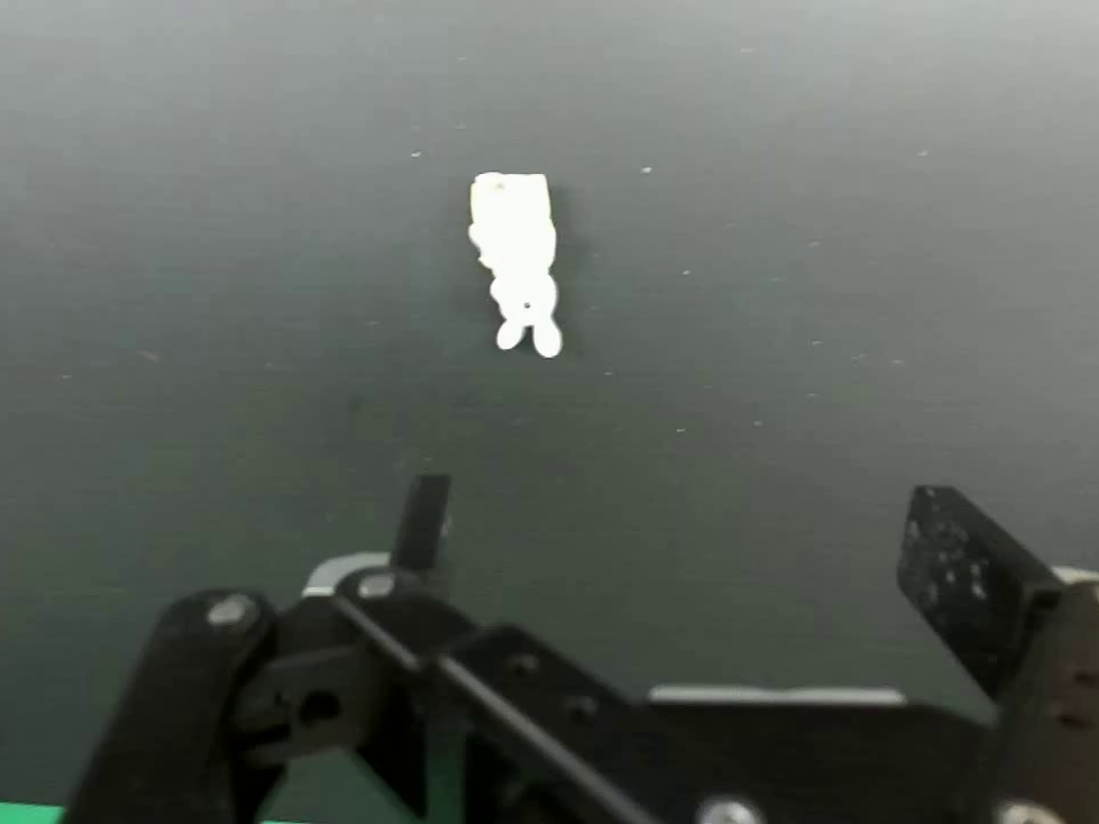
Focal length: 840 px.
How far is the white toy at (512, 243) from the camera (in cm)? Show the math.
True size ≈ 9.3 cm
Opposite edges: (509, 174), (518, 343)
Apparent size = √((518 - 509)² + (343 - 174)²) = 169 px
Distance from the camera = focal length · true size / apparent size = 840 · 9.3 / 169 = 46.2 cm
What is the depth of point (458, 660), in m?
0.09
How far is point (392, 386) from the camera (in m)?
0.49
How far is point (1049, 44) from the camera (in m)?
0.42
